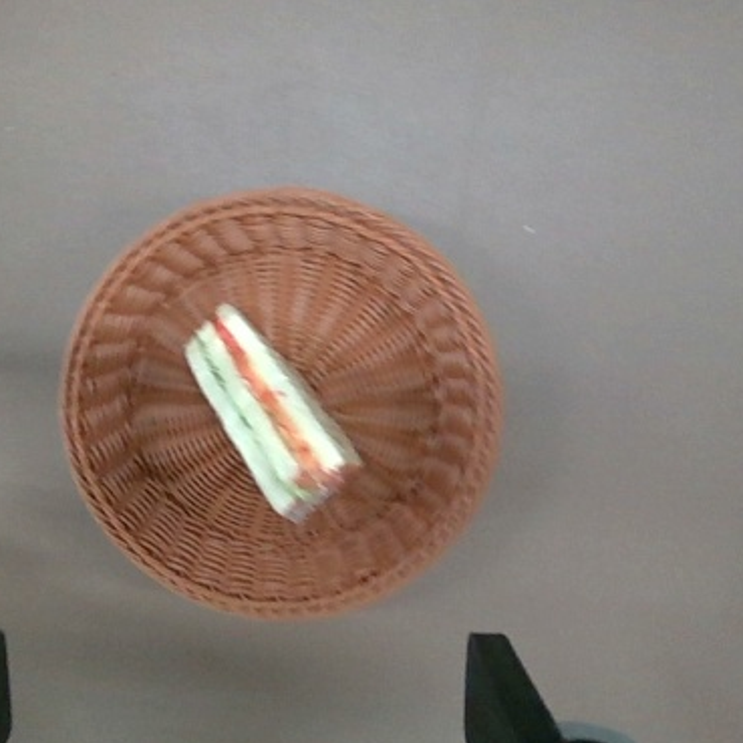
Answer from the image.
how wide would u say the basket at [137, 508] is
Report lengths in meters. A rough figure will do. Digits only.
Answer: 0.29
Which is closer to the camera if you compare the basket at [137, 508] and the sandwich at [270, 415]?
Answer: sandwich
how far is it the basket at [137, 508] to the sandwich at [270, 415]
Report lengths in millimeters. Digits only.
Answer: 144
